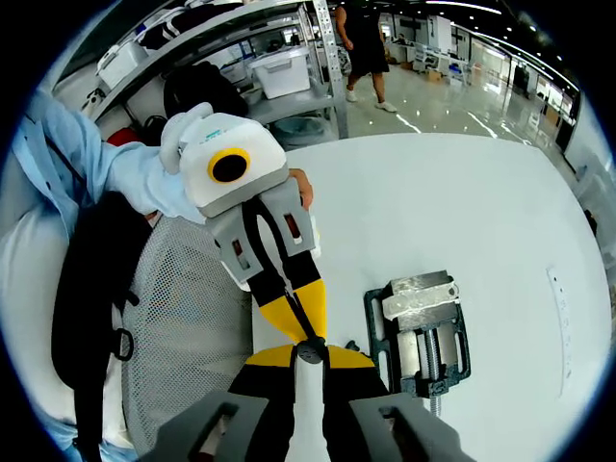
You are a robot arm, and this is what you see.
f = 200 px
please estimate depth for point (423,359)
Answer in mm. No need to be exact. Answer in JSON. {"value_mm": 182}
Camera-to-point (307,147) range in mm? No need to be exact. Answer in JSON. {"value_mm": 461}
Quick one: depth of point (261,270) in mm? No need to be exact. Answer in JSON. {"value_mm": 137}
